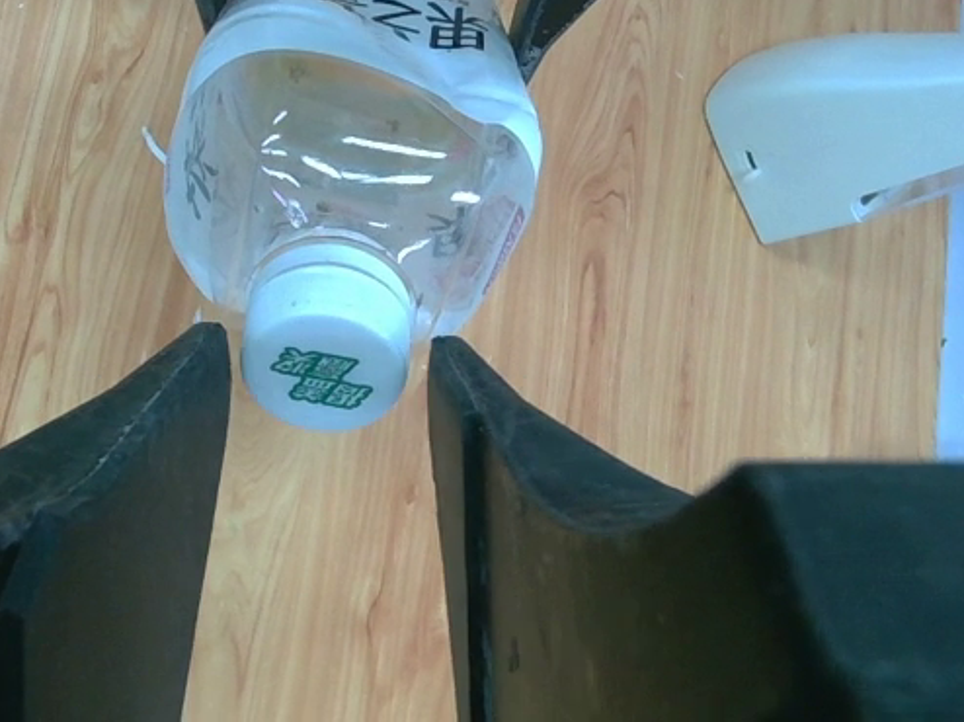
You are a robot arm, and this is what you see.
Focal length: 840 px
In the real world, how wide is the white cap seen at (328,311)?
~29 mm.

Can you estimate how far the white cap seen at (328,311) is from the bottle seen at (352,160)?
~41 mm.

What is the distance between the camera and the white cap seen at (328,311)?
~143 mm.

